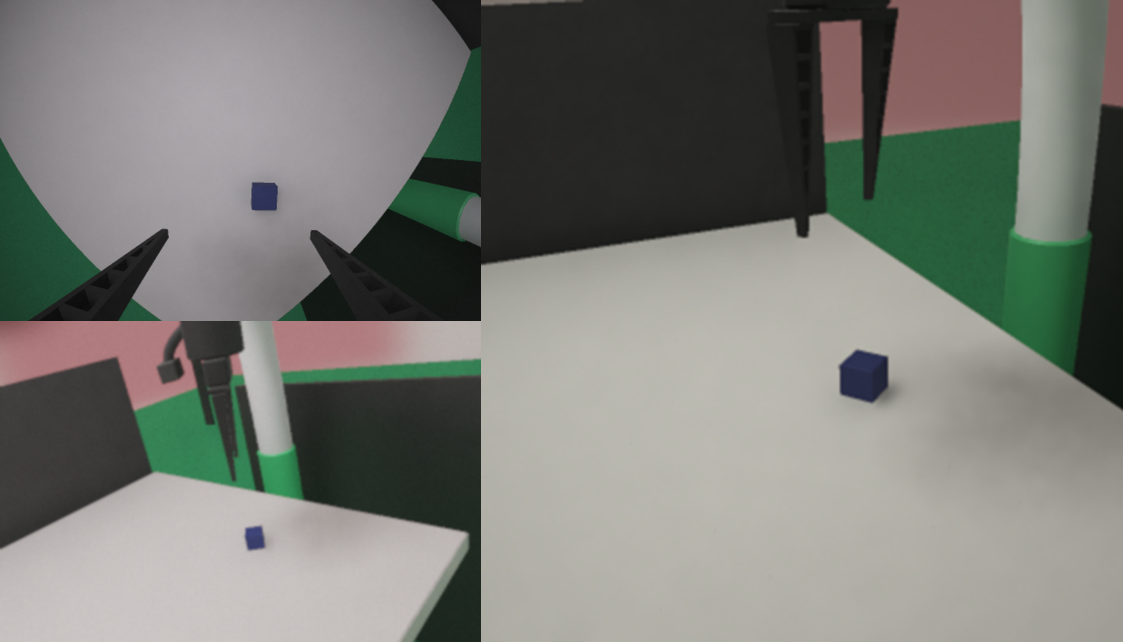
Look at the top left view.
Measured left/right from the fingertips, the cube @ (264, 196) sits 1 inch right.
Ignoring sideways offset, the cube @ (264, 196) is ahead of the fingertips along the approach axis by 5 inches.
